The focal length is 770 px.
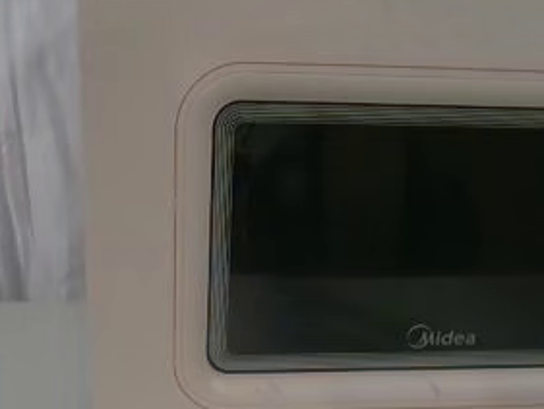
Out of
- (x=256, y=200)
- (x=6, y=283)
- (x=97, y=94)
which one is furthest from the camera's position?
(x=6, y=283)

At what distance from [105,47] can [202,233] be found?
0.09 m

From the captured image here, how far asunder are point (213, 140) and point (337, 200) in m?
0.06

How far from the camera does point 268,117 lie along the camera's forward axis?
32.5cm

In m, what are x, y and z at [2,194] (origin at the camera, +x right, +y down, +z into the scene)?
(-0.233, -0.008, 0.657)

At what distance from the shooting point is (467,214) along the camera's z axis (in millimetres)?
355

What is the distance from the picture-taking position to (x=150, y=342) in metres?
0.34

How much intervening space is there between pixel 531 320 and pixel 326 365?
103 mm

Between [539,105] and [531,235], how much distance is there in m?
0.06

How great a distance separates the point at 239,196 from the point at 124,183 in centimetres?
4.9

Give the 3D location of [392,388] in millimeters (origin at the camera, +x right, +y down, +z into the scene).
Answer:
(58, 90, 370)

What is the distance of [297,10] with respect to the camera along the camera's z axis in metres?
0.31

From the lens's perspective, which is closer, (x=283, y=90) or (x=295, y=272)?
(x=283, y=90)

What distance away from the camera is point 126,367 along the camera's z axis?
1.125 feet

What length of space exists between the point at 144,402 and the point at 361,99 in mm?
167

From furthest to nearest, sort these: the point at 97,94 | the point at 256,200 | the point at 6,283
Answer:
1. the point at 6,283
2. the point at 256,200
3. the point at 97,94

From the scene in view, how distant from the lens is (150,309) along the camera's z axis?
0.34 m

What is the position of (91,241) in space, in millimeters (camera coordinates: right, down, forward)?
(-77, 16, 323)

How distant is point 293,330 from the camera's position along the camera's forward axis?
358 millimetres

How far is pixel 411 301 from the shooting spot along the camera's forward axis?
1.194 ft

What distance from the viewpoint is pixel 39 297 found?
0.68 meters

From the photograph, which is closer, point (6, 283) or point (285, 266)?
point (285, 266)

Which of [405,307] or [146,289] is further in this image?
[405,307]
